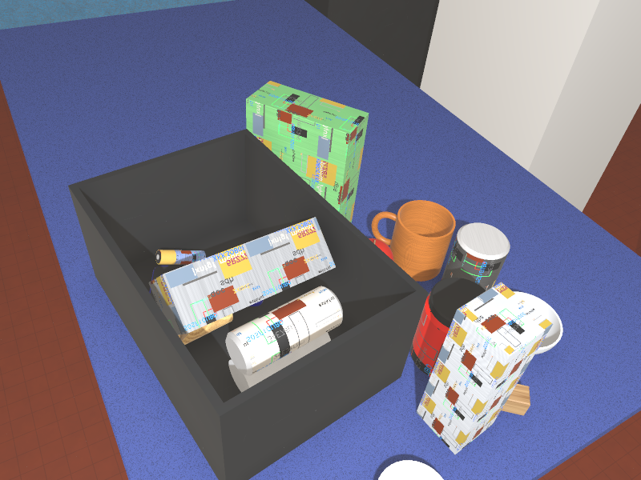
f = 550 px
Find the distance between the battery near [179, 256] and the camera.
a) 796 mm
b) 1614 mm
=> a
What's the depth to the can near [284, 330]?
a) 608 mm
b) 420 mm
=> a
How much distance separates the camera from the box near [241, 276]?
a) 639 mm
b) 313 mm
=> a
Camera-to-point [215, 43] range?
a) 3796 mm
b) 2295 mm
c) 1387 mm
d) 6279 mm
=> c
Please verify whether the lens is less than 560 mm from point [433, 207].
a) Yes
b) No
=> b
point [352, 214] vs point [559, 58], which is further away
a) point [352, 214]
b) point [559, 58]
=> b
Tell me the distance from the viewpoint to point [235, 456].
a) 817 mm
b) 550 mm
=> b
